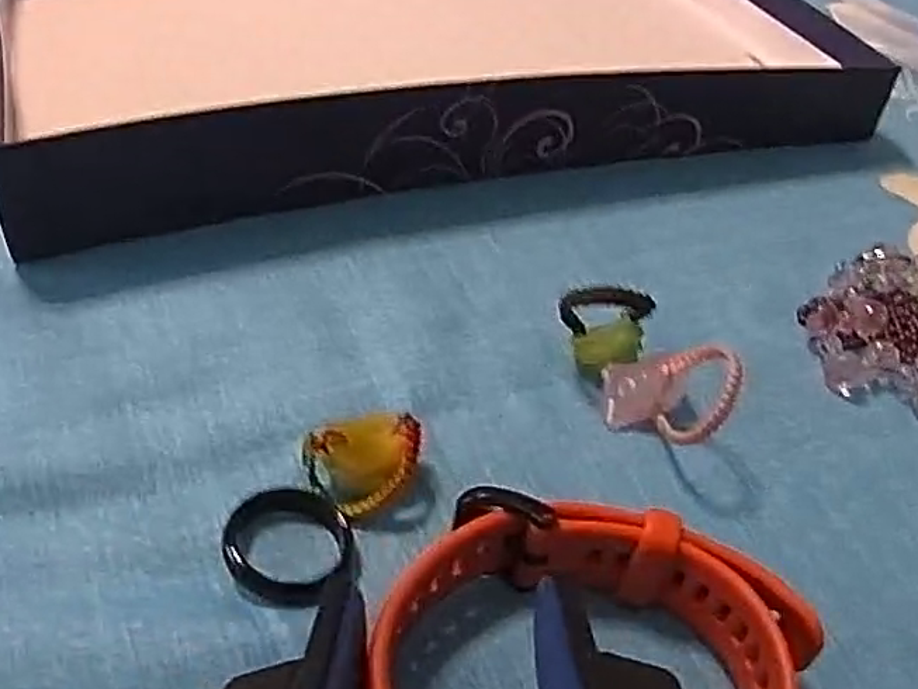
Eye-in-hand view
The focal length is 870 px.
Question: Would taping a card over the right half of the image leave the orange wristband mostly uncovered?
Answer: No.

Question: Is the left half of the image free of the pink hair clip?
Answer: Yes.

Question: Going by the picture, should the pink hair clip be shifted left or right to make it more off-centre?
Answer: Right.

